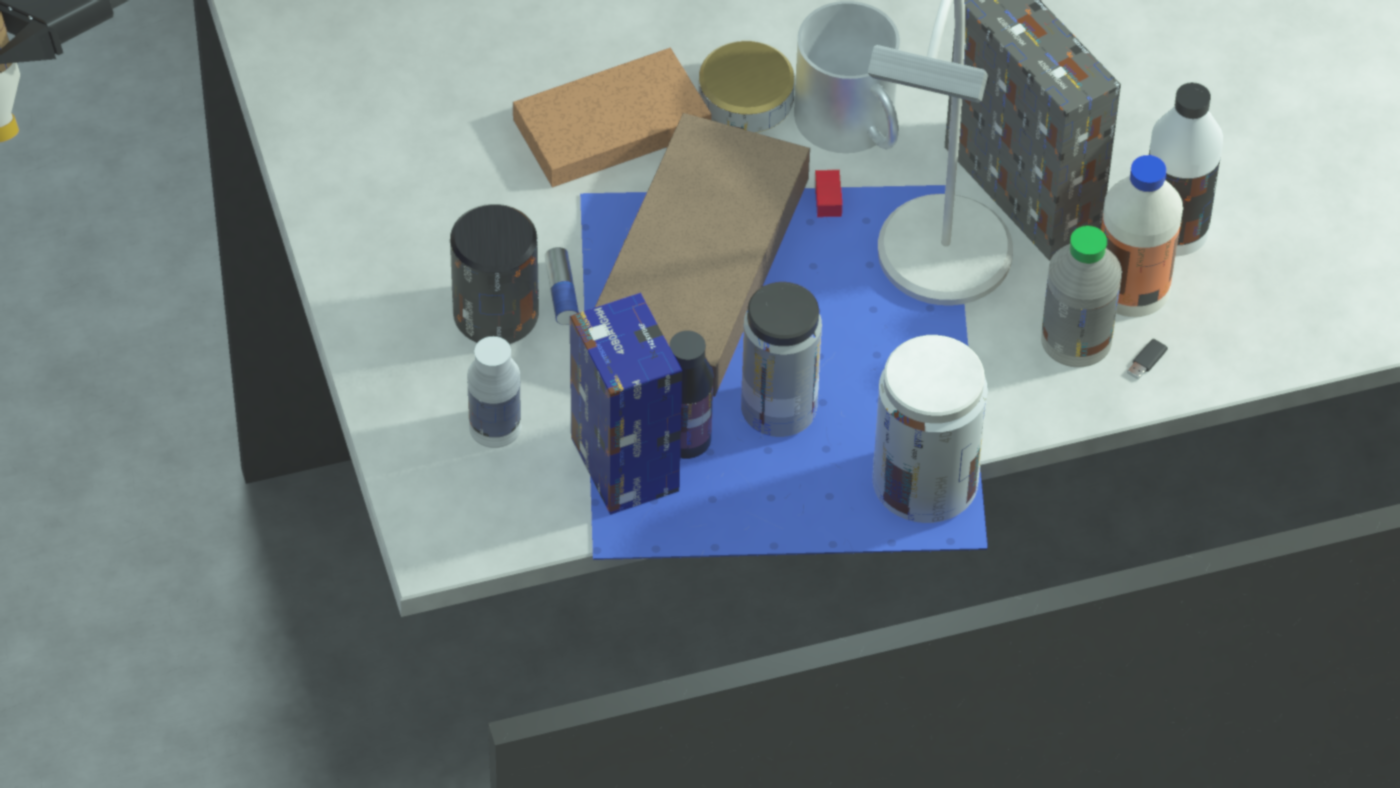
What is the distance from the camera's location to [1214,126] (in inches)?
165.85

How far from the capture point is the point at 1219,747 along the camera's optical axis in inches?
154.84

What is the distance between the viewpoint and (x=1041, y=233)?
4.292 meters

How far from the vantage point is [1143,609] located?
12.252ft

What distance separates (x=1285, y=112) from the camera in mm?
4410

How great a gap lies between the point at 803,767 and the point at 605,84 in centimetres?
84.4

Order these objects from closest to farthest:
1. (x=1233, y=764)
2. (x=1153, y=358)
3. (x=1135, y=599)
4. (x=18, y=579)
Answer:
(x=1135, y=599) → (x=1233, y=764) → (x=1153, y=358) → (x=18, y=579)

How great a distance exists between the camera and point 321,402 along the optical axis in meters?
5.031

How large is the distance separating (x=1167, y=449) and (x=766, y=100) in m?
0.945

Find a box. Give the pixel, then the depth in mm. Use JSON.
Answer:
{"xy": [607, 116], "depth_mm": 4362}

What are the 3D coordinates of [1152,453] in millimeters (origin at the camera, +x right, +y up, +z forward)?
(469, -62, 5143)

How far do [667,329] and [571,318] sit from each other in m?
0.171

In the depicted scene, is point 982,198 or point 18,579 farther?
point 18,579

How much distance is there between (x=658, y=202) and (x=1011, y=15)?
34.5cm

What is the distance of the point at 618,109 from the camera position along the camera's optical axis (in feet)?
14.329

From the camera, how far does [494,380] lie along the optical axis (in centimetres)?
411.1

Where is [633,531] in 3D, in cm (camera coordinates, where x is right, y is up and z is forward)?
(-5.5, -11.4, 412.5)

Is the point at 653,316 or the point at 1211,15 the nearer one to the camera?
the point at 653,316
